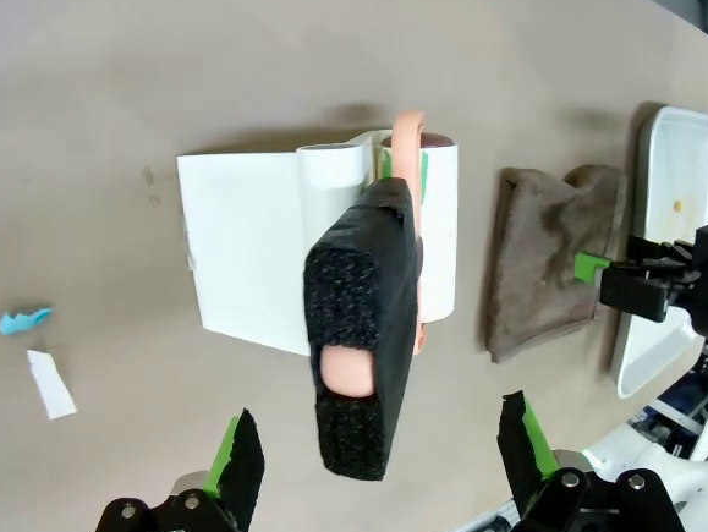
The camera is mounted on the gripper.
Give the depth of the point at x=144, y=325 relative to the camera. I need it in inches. ~9.5 inches
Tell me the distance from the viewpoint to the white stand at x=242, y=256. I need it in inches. ~8.6 inches
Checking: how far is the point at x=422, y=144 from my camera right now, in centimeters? ~22.5 centimeters
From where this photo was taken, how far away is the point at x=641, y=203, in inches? ~15.7 inches
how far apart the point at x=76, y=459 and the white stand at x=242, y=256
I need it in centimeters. ~19.5 centimeters
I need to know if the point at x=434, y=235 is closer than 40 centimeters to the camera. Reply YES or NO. YES
